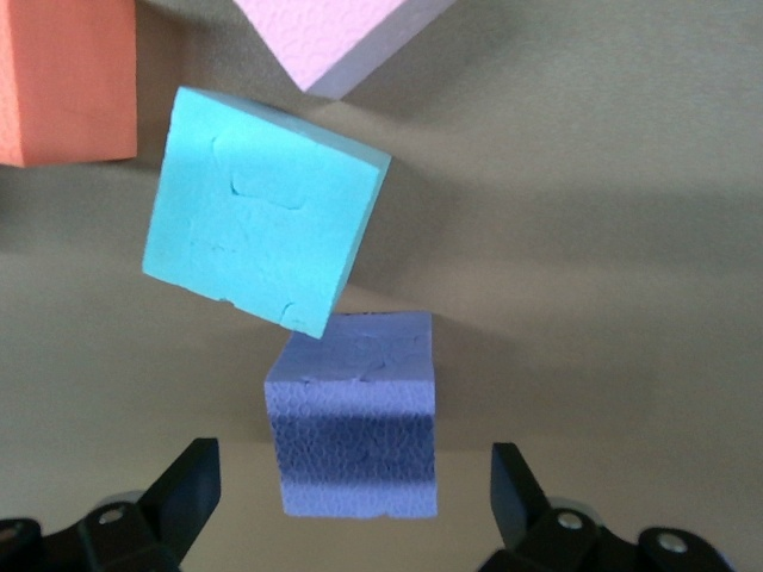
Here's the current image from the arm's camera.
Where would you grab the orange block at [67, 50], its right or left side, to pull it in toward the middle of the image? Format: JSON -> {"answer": "right"}
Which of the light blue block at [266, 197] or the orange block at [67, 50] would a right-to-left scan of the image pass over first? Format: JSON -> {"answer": "the light blue block"}
